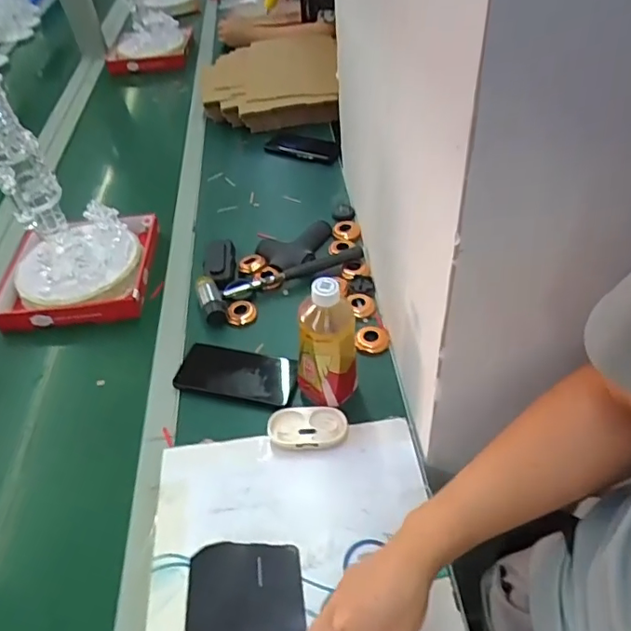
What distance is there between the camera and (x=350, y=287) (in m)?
0.827

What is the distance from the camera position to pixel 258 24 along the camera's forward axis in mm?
1589

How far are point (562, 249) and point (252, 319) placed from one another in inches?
19.50

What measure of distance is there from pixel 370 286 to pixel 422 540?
453 millimetres

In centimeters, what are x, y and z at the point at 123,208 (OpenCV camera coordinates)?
(-85.4, -47.3, 233.5)

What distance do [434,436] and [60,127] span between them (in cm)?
170.5

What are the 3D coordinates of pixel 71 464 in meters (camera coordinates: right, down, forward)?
(-0.356, 0.218, 0.764)

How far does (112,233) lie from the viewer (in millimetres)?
853

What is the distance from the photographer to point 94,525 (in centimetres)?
77.3

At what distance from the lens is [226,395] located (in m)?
0.700

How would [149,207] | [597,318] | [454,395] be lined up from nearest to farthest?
1. [597,318]
2. [454,395]
3. [149,207]

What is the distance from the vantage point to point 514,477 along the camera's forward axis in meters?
0.419

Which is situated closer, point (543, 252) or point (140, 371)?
point (543, 252)

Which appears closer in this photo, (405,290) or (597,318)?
(597,318)

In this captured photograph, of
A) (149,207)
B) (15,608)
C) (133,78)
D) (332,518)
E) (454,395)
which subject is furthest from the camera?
(149,207)

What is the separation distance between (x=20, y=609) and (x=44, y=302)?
43.8 cm

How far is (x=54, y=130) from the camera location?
1.754 metres

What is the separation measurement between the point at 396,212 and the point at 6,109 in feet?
1.793

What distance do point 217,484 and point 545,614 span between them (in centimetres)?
36.1

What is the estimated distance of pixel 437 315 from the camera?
20.91 inches

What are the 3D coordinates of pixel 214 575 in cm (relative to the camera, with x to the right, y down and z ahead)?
(-10.6, 27.3, 55.4)

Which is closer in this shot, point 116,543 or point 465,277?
point 465,277

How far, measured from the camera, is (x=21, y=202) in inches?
29.76
